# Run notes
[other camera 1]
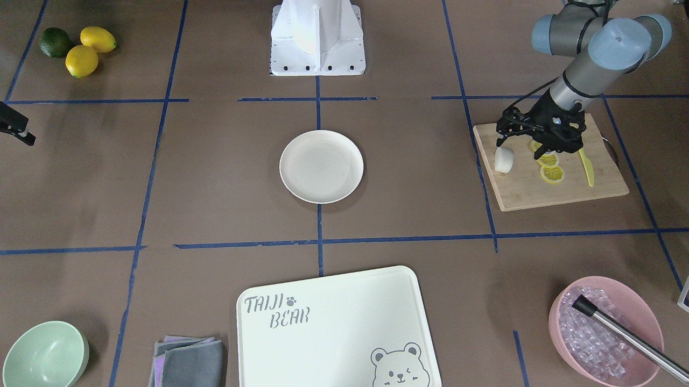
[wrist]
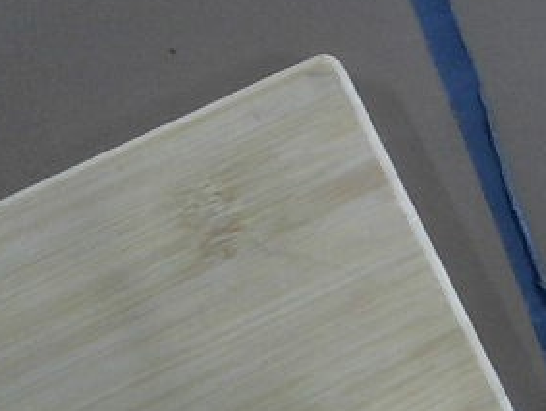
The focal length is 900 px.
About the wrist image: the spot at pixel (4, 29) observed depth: 23 centimeters.
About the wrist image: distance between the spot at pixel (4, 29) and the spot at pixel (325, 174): 9 centimeters.
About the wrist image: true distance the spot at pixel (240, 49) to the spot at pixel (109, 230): 6 centimeters.
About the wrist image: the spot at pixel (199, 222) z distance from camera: 21 centimeters.
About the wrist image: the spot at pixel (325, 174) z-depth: 21 centimeters.
